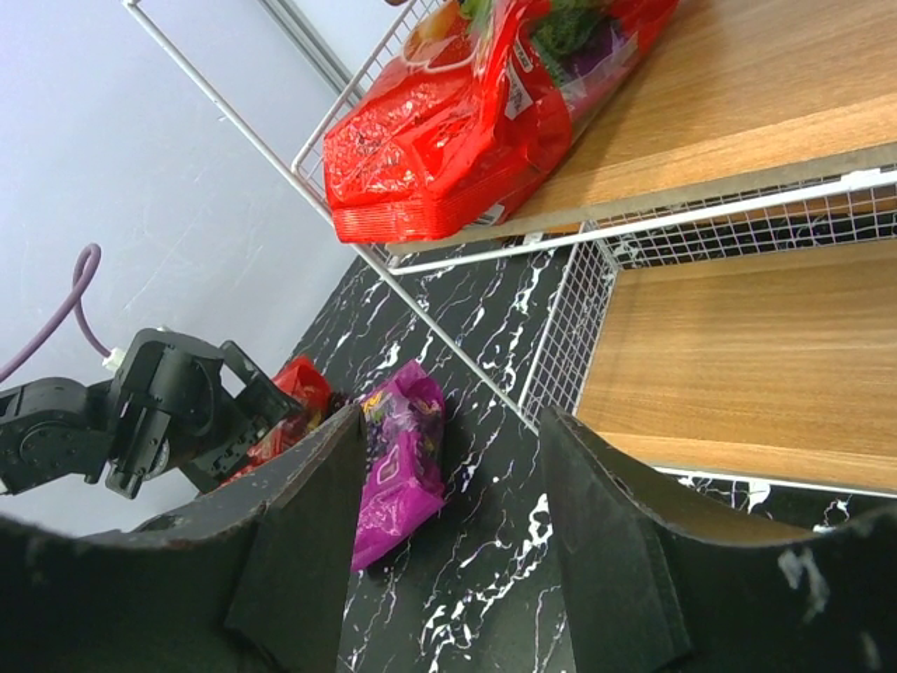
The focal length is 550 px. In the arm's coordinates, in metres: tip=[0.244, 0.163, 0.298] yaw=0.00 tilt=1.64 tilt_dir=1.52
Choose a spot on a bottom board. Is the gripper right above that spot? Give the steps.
Bottom board: pixel (729, 351)
Where the gripper would land: (729, 657)
Offset right in the image ≈ 0.071 m
Offset up in the image ≈ 0.195 m
Image right, in the arm's axes = (cos(yaw), sin(yaw)) = (cos(0.00), sin(0.00)) = (1.000, 0.000)
Image up, in the arm's axes = (-sin(yaw), cos(yaw)) = (0.000, 1.000)
Move = offset right * image right + offset up * image up = 0.071 * (1.000, 0.000) + 0.195 * (0.000, 1.000) = (0.071, 0.195) m
Target = tip + move = (0.244, 0.163) + (0.071, 0.195) = (0.315, 0.358) m
Length of the move = sqrt(0.071^2 + 0.195^2) = 0.208 m
Lined up (within 0.02 m)? 0.208 >= 0.02, so no
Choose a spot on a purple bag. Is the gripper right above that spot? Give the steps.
Purple bag: pixel (400, 463)
Where the gripper would land: (729, 657)
Offset right in the image ≈ -0.204 m
Offset up in the image ≈ 0.173 m
Image right, in the arm's axes = (cos(yaw), sin(yaw)) = (cos(0.00), sin(0.00)) = (1.000, 0.000)
Image up, in the arm's axes = (-sin(yaw), cos(yaw)) = (0.000, 1.000)
Move = offset right * image right + offset up * image up = -0.204 * (1.000, 0.000) + 0.173 * (0.000, 1.000) = (-0.204, 0.173) m
Target = tip + move = (0.244, 0.163) + (-0.204, 0.173) = (0.040, 0.336) m
Length of the move = sqrt((-0.204)^2 + 0.173^2) = 0.267 m
Lined up (within 0.02 m)? 0.267 >= 0.02, so no
